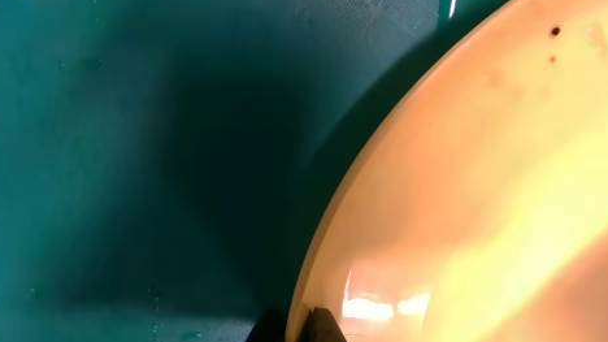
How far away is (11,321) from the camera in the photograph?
0.097m

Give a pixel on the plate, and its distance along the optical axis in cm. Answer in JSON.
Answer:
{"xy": [528, 180], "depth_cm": 9.6}

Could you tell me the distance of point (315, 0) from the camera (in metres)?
0.085

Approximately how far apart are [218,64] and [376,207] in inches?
1.79

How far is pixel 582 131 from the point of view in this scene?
9.4 centimetres

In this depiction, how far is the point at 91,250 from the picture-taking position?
0.309 ft

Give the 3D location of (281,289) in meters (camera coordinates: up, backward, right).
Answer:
(-0.028, -0.099, -0.005)

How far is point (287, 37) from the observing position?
0.086m

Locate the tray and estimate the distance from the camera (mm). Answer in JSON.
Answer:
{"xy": [48, 141], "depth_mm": 88}

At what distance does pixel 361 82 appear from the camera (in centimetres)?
8.9

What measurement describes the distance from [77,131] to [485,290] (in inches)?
3.95

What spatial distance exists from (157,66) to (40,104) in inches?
1.02

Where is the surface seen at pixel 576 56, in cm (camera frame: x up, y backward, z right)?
(2.4, -8.9, 5.7)

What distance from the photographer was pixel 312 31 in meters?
0.086

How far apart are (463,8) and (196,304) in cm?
8.8

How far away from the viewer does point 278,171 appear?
0.093 meters
